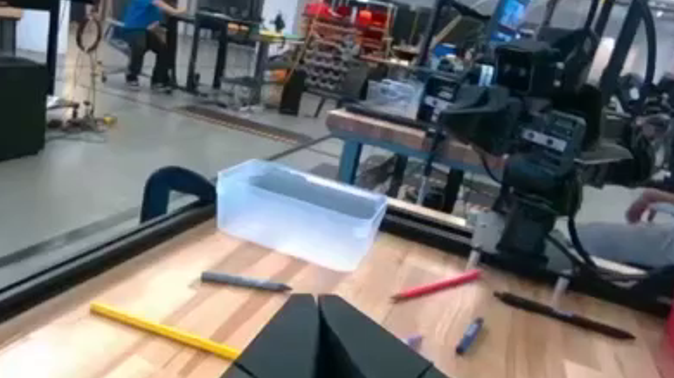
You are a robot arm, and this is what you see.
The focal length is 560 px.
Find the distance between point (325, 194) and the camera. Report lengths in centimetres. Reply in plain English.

Point (325, 194) lies at roughly 74.2 centimetres from the camera.

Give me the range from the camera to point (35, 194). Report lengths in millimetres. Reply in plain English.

Point (35, 194) sits 2781 millimetres from the camera.

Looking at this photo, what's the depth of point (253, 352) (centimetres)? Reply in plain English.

In camera coordinates, point (253, 352) has a depth of 7.6 centimetres.

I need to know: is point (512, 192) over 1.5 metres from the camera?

nope

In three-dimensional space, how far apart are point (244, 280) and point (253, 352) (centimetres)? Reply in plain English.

As the crow flies, point (244, 280) to point (253, 352) is 47.2 centimetres.

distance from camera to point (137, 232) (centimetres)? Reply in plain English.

From the viewpoint of this photo, point (137, 232) is 56.0 centimetres away.

